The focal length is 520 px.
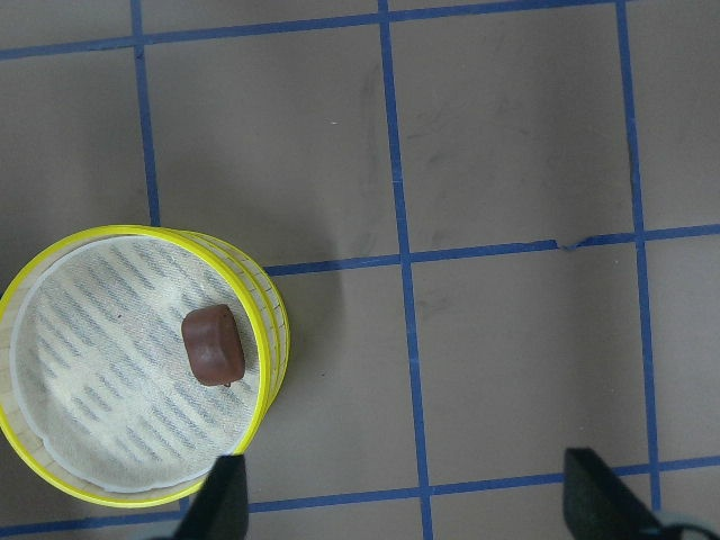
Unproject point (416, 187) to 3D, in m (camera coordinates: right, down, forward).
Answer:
(0.050, -0.079, 0.519)

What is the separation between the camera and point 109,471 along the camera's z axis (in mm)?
435

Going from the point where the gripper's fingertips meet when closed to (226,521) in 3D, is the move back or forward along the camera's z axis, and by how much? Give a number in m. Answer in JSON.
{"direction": "back", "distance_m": 0.037}

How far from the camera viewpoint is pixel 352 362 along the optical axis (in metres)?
0.526

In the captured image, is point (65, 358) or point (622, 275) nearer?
point (65, 358)

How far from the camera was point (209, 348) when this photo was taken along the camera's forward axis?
40.6 centimetres

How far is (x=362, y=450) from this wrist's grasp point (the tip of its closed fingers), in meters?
0.391

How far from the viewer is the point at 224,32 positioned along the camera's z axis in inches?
20.13

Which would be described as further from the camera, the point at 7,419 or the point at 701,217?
the point at 701,217

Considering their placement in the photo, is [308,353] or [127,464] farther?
[308,353]

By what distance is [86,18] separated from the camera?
0.509m

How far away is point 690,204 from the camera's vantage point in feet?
1.717

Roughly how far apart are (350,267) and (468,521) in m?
0.288

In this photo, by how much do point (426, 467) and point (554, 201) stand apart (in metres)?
0.298

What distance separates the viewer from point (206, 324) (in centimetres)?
41.0

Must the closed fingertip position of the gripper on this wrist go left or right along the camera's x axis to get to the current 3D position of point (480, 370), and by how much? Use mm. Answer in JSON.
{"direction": "right", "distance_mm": 105}

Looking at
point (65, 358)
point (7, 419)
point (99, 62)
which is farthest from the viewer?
point (99, 62)

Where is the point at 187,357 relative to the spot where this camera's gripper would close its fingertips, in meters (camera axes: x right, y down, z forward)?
(-0.162, 0.017, 0.280)

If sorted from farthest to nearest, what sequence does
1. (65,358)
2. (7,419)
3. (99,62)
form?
1. (99,62)
2. (65,358)
3. (7,419)

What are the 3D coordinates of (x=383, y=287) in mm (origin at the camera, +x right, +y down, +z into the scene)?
(17, 21, 523)

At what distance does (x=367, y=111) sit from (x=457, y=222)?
142mm

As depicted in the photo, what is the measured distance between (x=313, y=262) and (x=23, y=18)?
374mm

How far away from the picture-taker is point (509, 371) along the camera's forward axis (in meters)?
0.528

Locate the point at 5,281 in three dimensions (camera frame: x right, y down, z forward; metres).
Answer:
(-0.362, 0.015, 0.518)

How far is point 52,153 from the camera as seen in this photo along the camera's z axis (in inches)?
20.22

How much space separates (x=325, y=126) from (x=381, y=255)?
14.0 cm

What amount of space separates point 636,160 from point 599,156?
0.038 m
